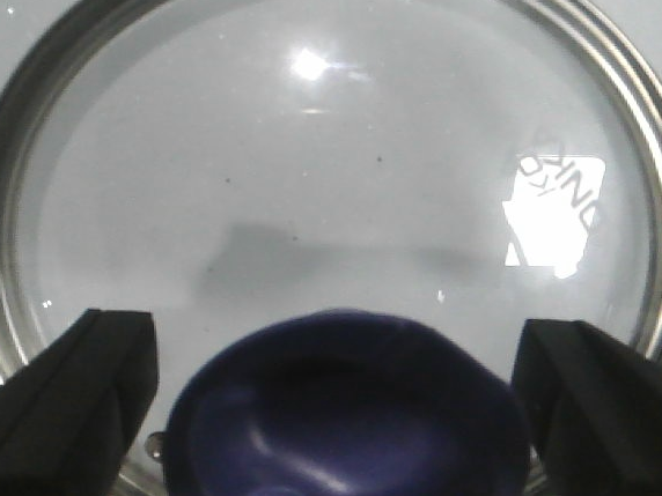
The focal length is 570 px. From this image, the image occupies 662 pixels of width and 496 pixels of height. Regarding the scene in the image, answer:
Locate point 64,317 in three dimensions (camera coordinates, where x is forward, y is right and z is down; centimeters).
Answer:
(15.3, -7.1, 1.8)

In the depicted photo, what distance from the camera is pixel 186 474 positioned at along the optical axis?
101 mm

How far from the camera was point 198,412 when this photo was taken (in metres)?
0.098

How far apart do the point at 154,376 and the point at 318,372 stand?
31mm

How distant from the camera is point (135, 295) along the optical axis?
0.151m

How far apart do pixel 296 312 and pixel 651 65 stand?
0.105 m

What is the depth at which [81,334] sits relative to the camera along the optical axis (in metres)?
0.096

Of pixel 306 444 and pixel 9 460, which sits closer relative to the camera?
pixel 9 460

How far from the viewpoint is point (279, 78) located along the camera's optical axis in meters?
0.128

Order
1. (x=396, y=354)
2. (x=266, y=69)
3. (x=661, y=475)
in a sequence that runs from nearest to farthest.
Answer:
(x=661, y=475) < (x=396, y=354) < (x=266, y=69)

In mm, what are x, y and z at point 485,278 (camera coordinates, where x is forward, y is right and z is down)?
(152, 41, 8)

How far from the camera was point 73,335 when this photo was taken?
96 mm

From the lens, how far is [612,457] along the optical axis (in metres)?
0.071

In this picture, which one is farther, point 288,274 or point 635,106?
point 288,274

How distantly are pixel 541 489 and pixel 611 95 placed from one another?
4.52 inches

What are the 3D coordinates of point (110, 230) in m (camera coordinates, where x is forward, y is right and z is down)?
(0.144, -0.055, -0.004)

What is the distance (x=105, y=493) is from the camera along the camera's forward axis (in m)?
0.084

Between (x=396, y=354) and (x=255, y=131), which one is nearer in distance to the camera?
(x=396, y=354)

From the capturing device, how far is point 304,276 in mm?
150

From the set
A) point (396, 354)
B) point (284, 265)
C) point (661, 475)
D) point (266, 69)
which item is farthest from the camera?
point (284, 265)

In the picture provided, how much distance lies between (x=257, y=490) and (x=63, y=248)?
0.264 feet

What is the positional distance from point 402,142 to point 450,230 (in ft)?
0.088

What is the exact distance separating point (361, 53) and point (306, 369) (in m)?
0.072
